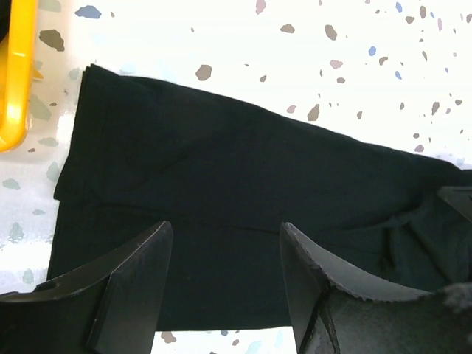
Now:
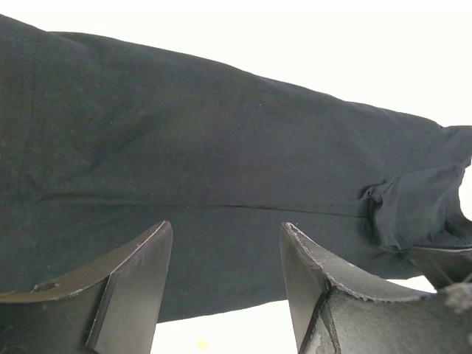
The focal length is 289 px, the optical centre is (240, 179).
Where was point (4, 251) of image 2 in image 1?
[64, 246]
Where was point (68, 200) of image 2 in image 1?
[117, 210]
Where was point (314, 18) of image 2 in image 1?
[336, 70]
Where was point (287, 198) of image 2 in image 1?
[304, 227]
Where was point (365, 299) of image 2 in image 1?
on the gripper
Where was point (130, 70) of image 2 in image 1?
[179, 107]
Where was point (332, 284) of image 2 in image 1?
on the gripper
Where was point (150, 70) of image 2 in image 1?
[195, 108]
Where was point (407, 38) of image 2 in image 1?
[423, 89]
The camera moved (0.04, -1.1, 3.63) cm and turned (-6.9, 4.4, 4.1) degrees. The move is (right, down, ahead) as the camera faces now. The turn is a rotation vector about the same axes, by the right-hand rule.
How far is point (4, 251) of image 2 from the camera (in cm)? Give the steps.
Same point in image 1: (64, 246)
Lens distortion: small
Corrected for the turn = (64, 246) rotated by (6.9, -4.4, -4.1) degrees = (41, 226)
Disparity in x = 41 - 4 = 37 px
Pixels from centre = 41 - 240 = -199 px
Depth = (focal length · move right - pixels from centre · move ahead) / disparity = (289 · 0.04 - (-199) · 3.63) / 37 = (11.56 - (-722.37)) / 37 = 733.93 / 37 = 19.8 cm
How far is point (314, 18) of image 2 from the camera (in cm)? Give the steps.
Same point in image 1: (336, 70)
Lens distortion: small
Corrected for the turn = (336, 70) rotated by (6.9, -4.4, -4.1) degrees = (307, 25)
Disparity in x = 307 - 314 = -7 px, too small to triangulate
Depth by eye ≈ 30.8 cm
